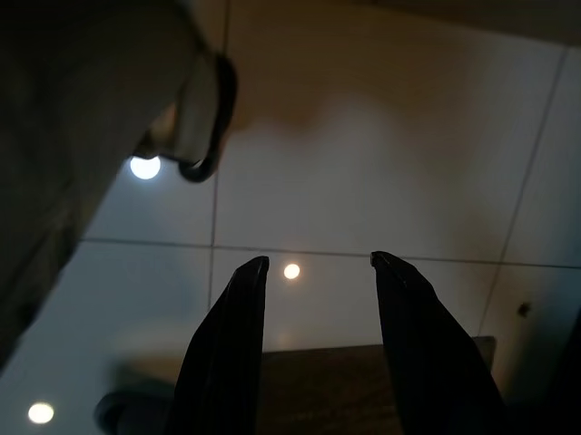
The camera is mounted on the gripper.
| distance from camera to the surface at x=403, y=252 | 26.1 inches |
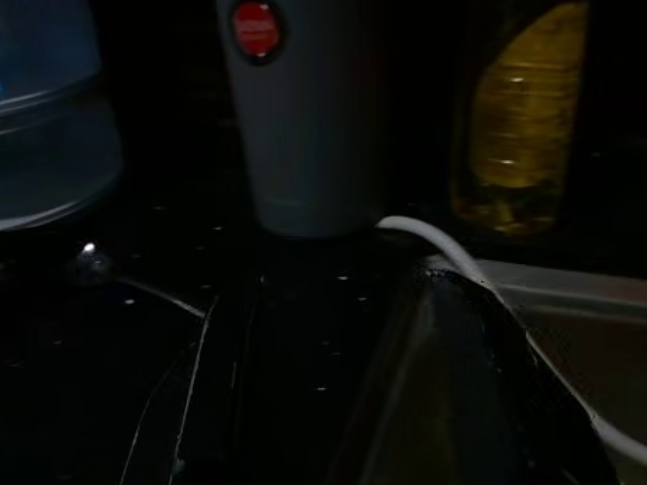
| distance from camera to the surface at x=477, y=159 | 17.1 inches |
